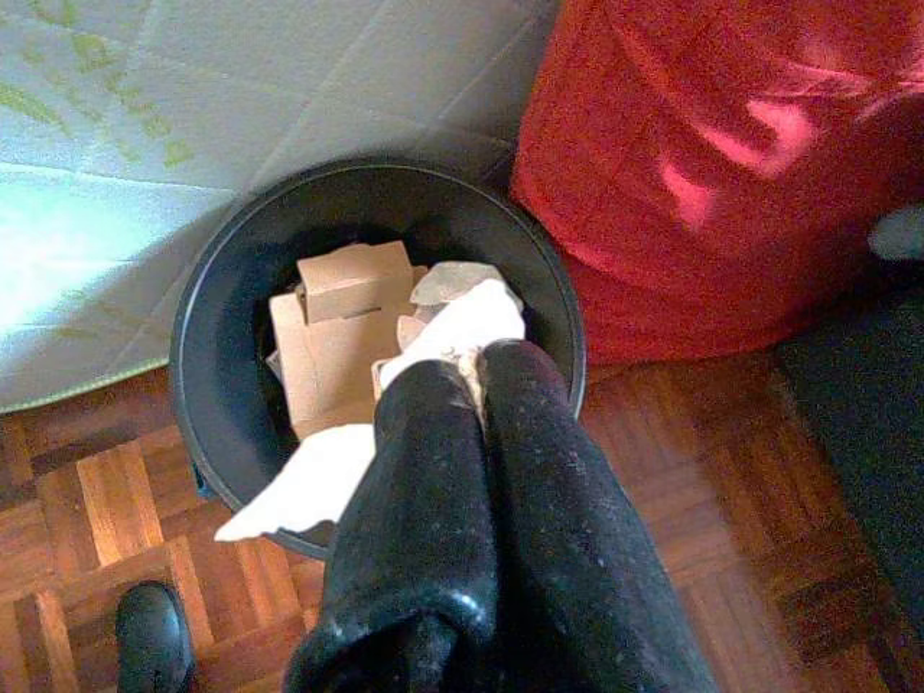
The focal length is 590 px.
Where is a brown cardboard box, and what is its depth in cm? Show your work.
Position in the image: (328, 352)
Endpoints: (279, 350), (394, 330)
Span in pixels = sqrt((394 - 279)^2 + (350 - 330)^2) = 117 px
Physical span ≈ 10.4 cm
Distance = focal length * physical span / span in pixels = 590 * 10.4 / 117 = 52.4 cm
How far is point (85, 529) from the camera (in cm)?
66.2
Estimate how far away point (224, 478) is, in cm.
40.0
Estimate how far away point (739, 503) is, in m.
0.672
